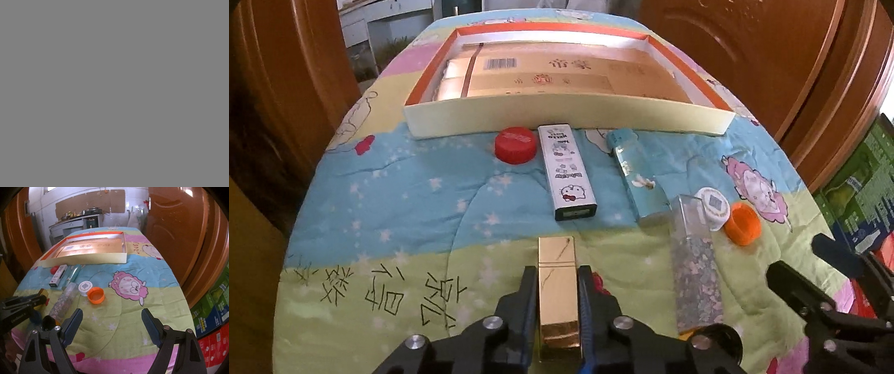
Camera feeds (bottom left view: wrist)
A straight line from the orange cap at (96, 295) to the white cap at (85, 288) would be 2.6cm long.
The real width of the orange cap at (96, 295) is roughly 3.1cm.
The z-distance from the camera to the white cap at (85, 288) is 16.3cm.
